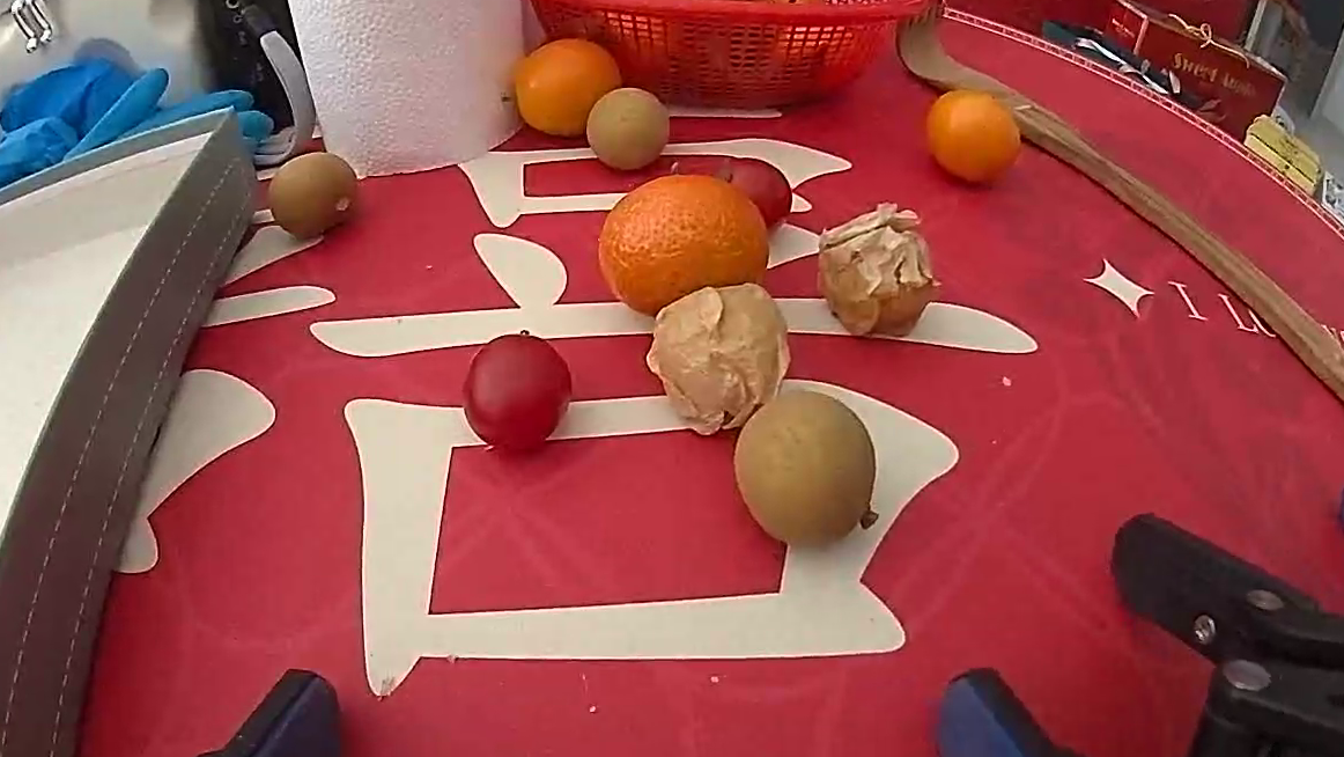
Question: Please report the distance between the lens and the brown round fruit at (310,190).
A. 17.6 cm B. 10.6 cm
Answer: A

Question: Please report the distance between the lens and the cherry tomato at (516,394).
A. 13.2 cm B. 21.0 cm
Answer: A

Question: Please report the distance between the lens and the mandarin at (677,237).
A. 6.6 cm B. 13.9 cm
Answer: B

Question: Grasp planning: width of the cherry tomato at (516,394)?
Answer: 2.0 cm

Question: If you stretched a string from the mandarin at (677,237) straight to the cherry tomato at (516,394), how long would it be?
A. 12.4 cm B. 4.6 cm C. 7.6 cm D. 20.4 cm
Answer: B

